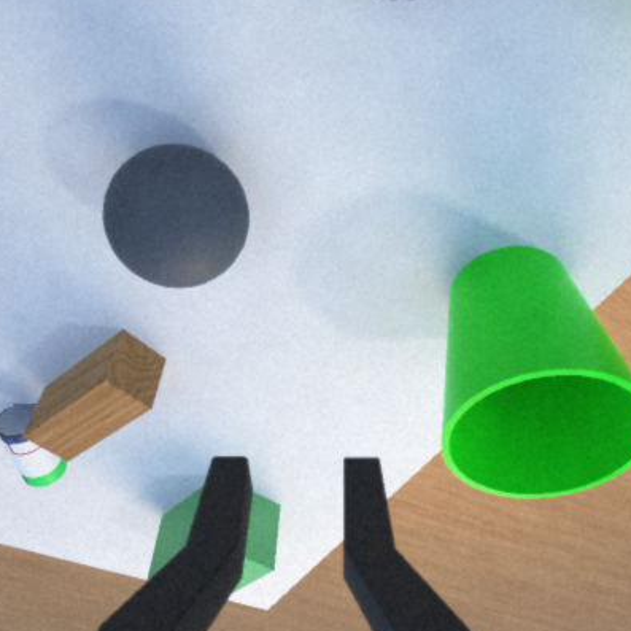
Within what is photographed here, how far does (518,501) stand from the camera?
202.2cm

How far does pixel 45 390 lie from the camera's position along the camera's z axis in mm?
380

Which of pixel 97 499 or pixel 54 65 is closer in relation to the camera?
pixel 54 65

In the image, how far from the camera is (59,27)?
9.77 inches

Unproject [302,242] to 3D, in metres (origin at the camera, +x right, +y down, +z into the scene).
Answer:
(-0.006, -0.034, 0.308)

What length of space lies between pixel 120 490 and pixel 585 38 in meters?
0.383

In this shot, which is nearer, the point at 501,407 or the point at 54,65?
the point at 54,65

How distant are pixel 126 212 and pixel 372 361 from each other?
0.165 m

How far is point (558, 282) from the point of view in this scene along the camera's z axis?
28.1 cm

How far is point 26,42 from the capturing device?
252 millimetres

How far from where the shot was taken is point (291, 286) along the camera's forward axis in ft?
1.071

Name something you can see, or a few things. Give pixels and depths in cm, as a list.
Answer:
- ball (175, 215): 24.0 cm
- cup (541, 418): 30.4 cm
- battery (26, 453): 38.6 cm

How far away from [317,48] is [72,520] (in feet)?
1.260

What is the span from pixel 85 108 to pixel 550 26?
0.180 meters

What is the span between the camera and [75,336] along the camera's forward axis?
0.356m

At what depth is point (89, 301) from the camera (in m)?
0.339

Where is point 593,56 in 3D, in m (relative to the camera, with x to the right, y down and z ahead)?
(0.103, -0.096, 0.245)
